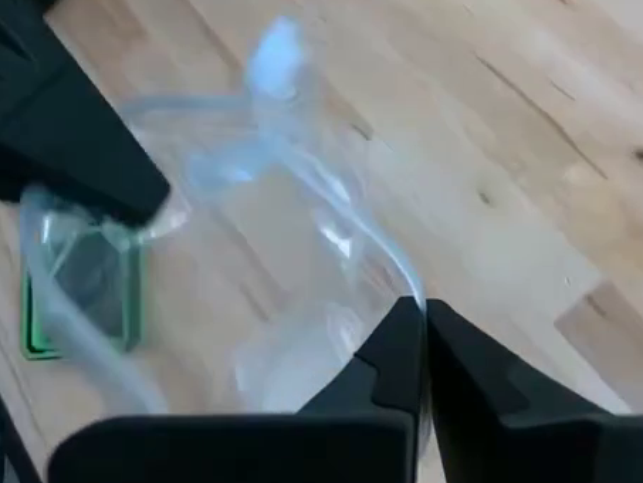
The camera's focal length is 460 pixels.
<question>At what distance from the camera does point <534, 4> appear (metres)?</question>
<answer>0.305 metres.</answer>
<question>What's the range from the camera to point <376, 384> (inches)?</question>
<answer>2.6 inches.</answer>
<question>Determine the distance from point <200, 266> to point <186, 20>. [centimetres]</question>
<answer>22.0 centimetres.</answer>
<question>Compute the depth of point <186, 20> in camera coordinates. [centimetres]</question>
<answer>42.3 centimetres.</answer>
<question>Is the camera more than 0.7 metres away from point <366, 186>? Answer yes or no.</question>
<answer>No.</answer>
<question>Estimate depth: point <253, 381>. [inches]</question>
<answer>14.0 inches.</answer>
